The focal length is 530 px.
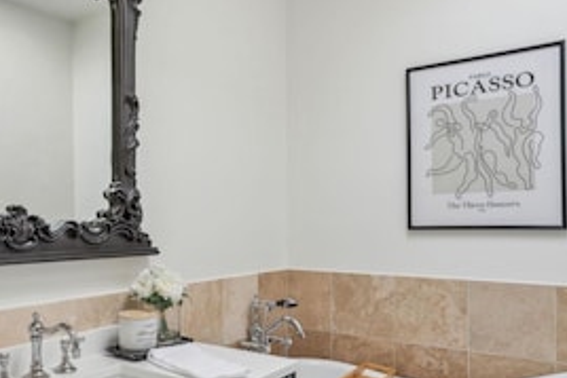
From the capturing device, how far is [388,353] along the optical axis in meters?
2.54

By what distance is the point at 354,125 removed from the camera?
270cm

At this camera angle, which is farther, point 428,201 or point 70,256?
point 428,201

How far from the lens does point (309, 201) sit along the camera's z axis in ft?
9.07

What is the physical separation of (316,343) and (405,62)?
1375mm

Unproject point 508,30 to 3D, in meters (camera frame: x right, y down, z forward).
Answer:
(0.85, -0.62, 2.43)

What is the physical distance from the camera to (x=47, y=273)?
1500 mm

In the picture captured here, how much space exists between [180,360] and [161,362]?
0.19 feet

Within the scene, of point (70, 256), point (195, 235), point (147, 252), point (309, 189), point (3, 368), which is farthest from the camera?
point (309, 189)

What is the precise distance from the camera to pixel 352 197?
2.68m

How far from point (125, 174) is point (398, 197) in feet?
4.32

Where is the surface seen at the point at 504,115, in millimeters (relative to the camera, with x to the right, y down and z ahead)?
(832, -279, 2399)

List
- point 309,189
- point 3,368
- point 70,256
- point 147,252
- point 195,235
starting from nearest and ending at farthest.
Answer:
point 3,368 → point 70,256 → point 147,252 → point 195,235 → point 309,189

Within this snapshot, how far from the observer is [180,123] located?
211 cm

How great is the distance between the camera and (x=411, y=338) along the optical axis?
250cm

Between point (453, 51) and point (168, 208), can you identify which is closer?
point (168, 208)

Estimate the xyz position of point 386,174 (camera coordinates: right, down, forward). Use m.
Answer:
(0.43, -0.05, 2.61)

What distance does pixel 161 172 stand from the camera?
78.6 inches

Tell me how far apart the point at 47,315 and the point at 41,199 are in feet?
1.16

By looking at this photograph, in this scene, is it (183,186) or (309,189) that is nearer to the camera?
(183,186)

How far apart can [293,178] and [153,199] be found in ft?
3.35

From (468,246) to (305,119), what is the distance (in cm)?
96

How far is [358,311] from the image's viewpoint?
2.61 metres
